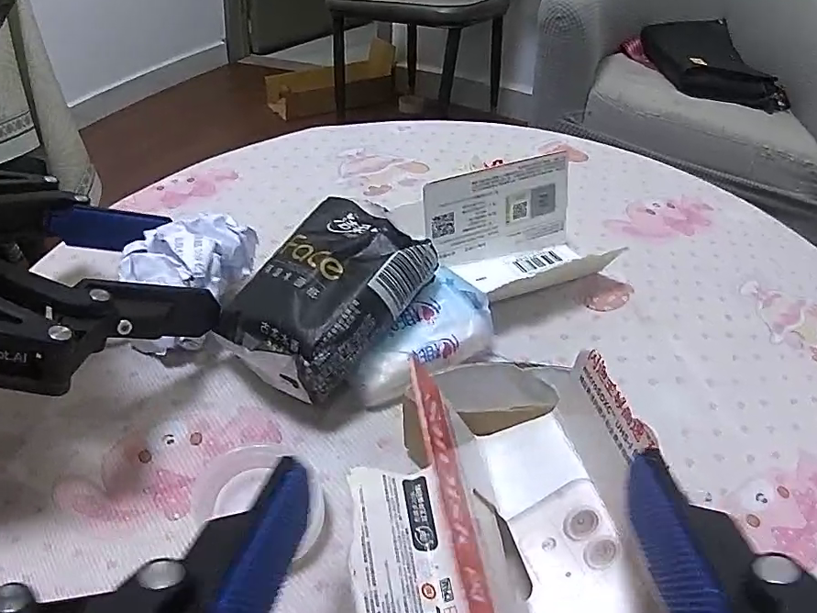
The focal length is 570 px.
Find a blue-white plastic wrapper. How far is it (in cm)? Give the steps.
Pixel: (446, 327)
Edges: (378, 407), (479, 290)
Span in pixels = √((479 - 378)² + (407 - 290)²) = 155 px
Real span ≈ 5.7 cm
Depth = focal length · real span / span in pixels = 570 · 5.7 / 155 = 21.0 cm
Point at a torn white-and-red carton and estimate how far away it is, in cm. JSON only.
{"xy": [552, 563], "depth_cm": 12.7}
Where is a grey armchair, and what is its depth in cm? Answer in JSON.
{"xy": [807, 165], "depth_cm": 88.0}
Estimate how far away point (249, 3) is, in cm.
206.1
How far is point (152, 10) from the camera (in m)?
1.70
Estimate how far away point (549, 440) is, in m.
0.15
